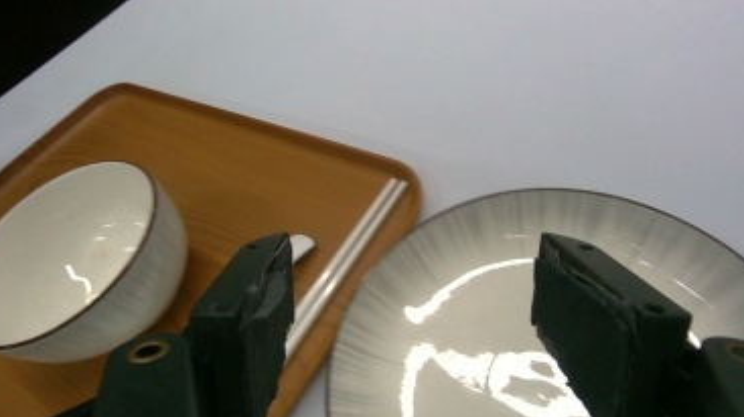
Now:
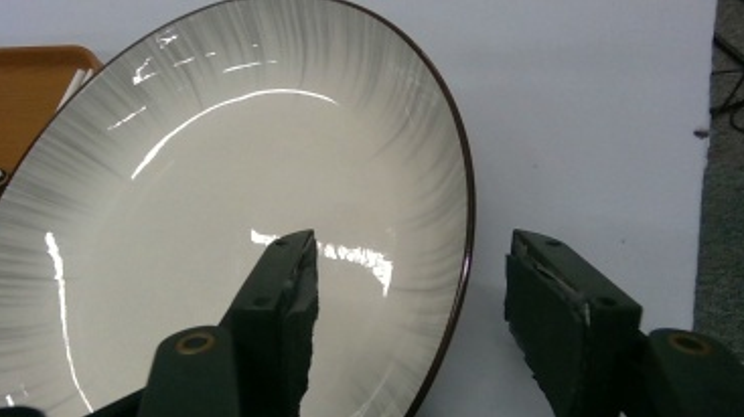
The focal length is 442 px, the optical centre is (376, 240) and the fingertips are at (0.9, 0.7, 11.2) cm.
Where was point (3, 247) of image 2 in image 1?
[356, 324]
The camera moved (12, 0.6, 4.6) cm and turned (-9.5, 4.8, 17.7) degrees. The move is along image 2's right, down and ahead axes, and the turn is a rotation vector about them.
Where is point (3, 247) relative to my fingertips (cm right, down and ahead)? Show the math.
Match in image 1: (356, 324)
Lens distortion: small
Without the rotation = (356, 324) rotated by (9.5, -4.8, -17.7) degrees = (335, 259)
Parallax in x = 335 - 3 = 332 px
Pixels from centre = 335 - 376 = -41 px
Depth = (focal length * move right - pixels from centre * move ahead) / parallax = (442 * 12 - (-41) * 4.6) / 332 = (5304 - (-188.6)) / 332 = 5492.6 / 332 = 16.5 cm
Right of the camera: about -14.1 cm
Down from the camera: about 0.3 cm
Offset = (right, down, depth) - fingertips = (-14.1, 0.3, 16.5) - (0.9, 0.7, 11.2) = (-15.0, -0.4, 5.3) cm
Would the fingertips close on that exact spot? no
